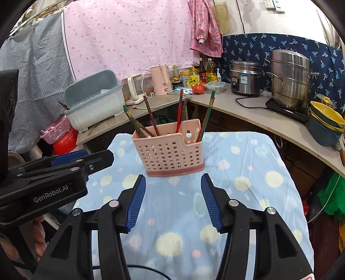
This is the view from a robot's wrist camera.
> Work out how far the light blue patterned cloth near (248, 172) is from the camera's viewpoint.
Around 35.0 cm.
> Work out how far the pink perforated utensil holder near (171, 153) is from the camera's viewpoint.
Around 35.9 cm.
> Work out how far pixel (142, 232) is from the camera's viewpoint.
Around 26.6 cm.
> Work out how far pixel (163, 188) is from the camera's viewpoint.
Around 37.2 cm.
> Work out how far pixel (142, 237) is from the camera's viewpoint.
Around 25.3 cm.
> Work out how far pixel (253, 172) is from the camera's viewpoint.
Around 34.4 cm.
